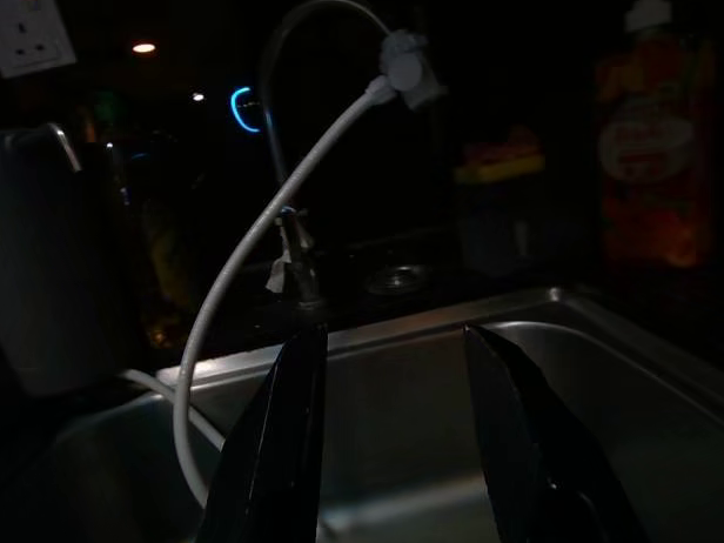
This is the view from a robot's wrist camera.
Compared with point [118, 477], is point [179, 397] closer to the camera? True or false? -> true
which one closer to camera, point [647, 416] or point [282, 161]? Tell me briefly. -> Point [647, 416] is nearer.
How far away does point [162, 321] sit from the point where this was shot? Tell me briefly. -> Somewhere near 0.474 m.
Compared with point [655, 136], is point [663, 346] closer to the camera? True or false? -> true
